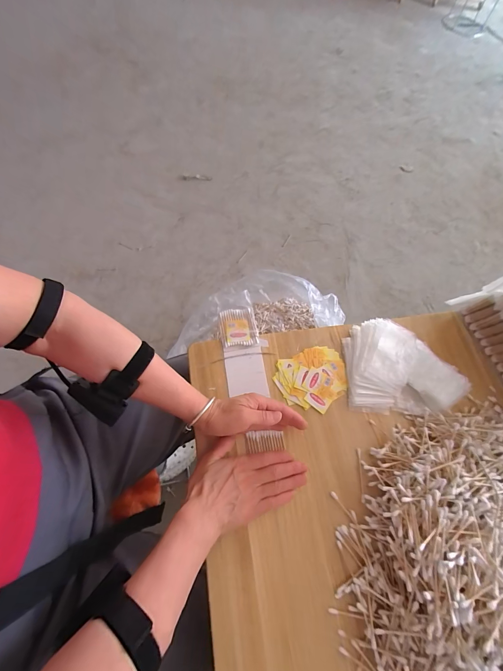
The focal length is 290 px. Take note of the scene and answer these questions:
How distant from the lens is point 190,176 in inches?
58.46

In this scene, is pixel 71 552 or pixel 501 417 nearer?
pixel 71 552

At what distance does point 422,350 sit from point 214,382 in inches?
13.43

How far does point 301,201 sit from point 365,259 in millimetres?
392

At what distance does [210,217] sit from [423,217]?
0.978m

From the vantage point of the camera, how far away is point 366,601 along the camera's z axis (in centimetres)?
33.7

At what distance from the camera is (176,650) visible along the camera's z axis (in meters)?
0.370

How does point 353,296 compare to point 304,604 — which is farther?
point 353,296

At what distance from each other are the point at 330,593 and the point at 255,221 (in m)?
1.230

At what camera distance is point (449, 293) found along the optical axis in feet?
3.630

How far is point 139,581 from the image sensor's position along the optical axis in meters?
0.261

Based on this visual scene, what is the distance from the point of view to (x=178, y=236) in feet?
3.963

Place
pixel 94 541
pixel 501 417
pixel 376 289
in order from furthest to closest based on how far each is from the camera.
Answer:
pixel 376 289 → pixel 501 417 → pixel 94 541

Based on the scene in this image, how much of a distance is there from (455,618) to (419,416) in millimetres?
225

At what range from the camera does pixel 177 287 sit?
1068mm

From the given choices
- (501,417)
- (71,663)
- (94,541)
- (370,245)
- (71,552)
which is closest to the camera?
(71,663)

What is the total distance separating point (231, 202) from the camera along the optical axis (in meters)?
1.271

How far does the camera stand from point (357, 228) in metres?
1.393

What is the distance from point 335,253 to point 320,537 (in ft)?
3.573

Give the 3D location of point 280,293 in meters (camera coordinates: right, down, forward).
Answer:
(0.093, -0.133, 0.909)

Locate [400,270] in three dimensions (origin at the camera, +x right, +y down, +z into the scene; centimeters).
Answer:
(65.1, -28.4, 125.4)

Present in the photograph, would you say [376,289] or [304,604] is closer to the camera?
[304,604]

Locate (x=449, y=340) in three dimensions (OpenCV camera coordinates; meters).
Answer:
(0.370, 0.009, 0.535)
